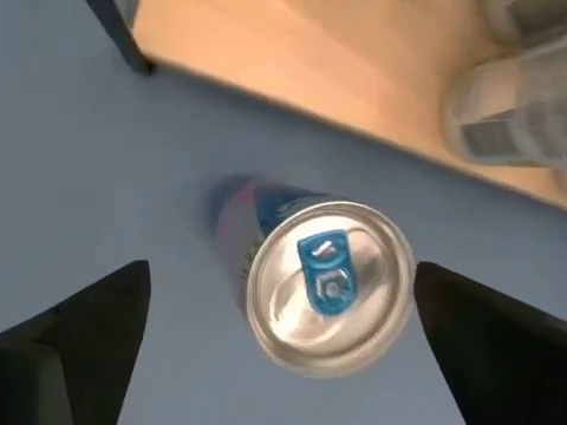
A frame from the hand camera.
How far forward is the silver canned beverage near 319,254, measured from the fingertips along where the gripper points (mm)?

18 millimeters.

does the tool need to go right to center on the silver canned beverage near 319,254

Yes.

